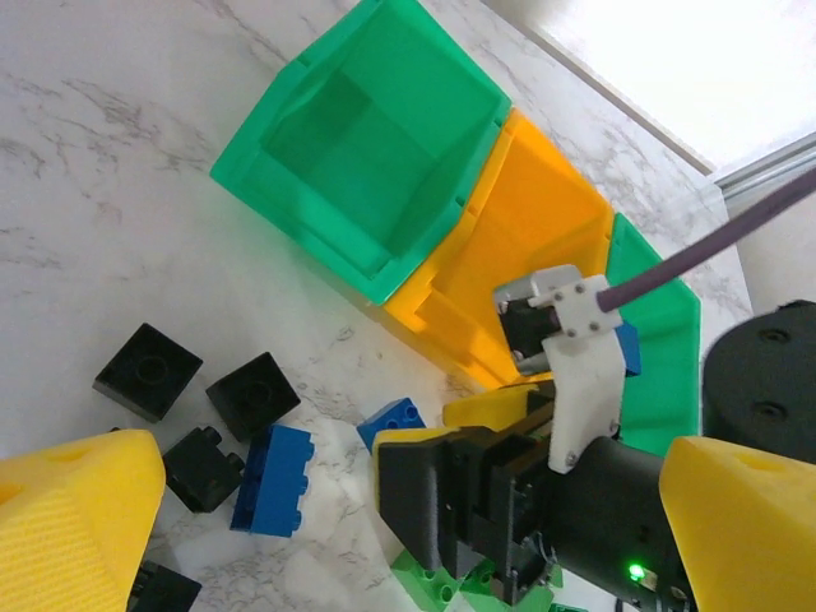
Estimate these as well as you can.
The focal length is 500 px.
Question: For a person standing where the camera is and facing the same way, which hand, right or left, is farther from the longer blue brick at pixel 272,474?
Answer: right

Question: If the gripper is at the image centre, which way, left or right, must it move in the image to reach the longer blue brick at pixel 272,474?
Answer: left

